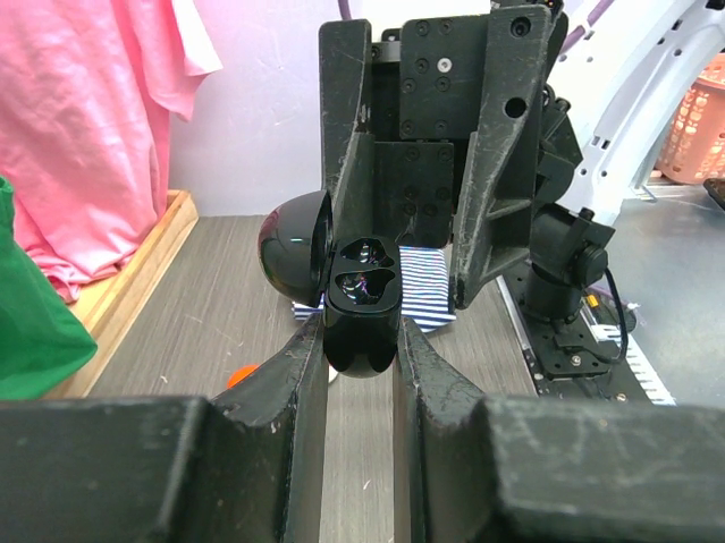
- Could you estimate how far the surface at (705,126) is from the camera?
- 69.4 cm
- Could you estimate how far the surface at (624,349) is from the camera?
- 44.6 cm
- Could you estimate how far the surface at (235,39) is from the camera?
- 61.1 cm
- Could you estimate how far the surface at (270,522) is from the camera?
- 6.0 cm
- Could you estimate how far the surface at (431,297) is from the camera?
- 53.0 cm
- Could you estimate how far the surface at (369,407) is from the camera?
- 44.5 cm
